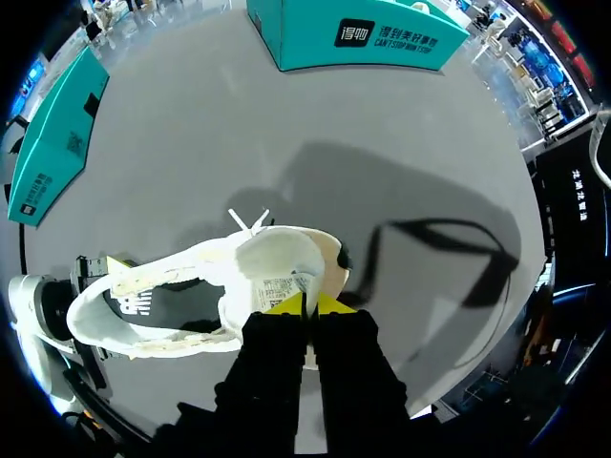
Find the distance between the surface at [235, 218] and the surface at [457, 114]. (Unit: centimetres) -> 42.9
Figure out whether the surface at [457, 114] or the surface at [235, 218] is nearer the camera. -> surface at [235, 218]
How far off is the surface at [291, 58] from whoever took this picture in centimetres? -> 22.1
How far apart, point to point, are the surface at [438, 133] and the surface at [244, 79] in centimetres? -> 31.5
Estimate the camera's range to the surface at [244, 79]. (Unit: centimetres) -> 23.6
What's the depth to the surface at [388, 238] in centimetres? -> 22.4
